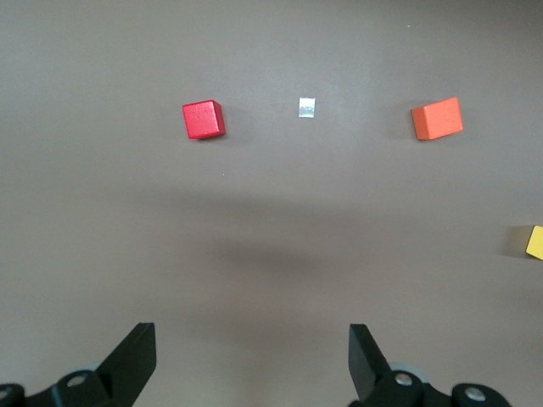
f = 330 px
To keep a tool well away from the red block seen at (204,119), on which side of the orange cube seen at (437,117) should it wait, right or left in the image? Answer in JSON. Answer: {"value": "right"}
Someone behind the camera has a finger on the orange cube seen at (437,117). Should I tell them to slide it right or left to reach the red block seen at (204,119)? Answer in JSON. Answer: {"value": "left"}
